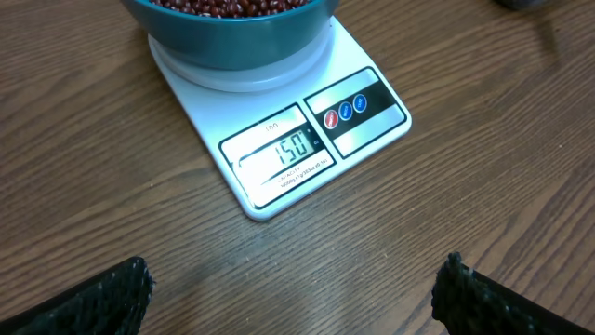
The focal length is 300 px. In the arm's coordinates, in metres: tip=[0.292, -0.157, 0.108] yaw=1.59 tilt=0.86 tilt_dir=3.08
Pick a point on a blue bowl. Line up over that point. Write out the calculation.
Blue bowl: at (224, 43)
Where the gripper would land: (280, 285)
Gap right in the picture ≈ -0.038 m
Gap up in the picture ≈ 0.122 m
Picture right, in the arm's axes = (cos(yaw), sin(yaw)) = (cos(1.59), sin(1.59)) = (-0.019, 1.000)
Picture up, in the arm's axes = (-sin(yaw), cos(yaw)) = (-1.000, -0.019)
Move = gap right · picture right + gap up · picture up = -0.038 · (-0.019, 1.000) + 0.122 · (-1.000, -0.019) = (-0.121, -0.040) m
Target = tip + move = (0.292, -0.157) + (-0.121, -0.040) = (0.171, -0.197) m
Length of the move = √((-0.121)² + (-0.040)²) = 0.127 m
Lined up to begin with (within 0.02 m)? 0.127 ≥ 0.02, so no
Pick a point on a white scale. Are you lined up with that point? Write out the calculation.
White scale: at (294, 117)
Where the gripper would land: (280, 285)
Gap right in the picture ≈ 0.006 m
Gap up in the picture ≈ 0.117 m
Picture right, in the arm's axes = (cos(yaw), sin(yaw)) = (cos(1.59), sin(1.59)) = (-0.019, 1.000)
Picture up, in the arm's axes = (-sin(yaw), cos(yaw)) = (-1.000, -0.019)
Move = gap right · picture right + gap up · picture up = 0.006 · (-0.019, 1.000) + 0.117 · (-1.000, -0.019) = (-0.117, 0.004) m
Target = tip + move = (0.292, -0.157) + (-0.117, 0.004) = (0.175, -0.153) m
Length of the move = √((-0.117)² + 0.004²) = 0.117 m
Lined up (within 0.02 m)? 0.117 ≥ 0.02, so no
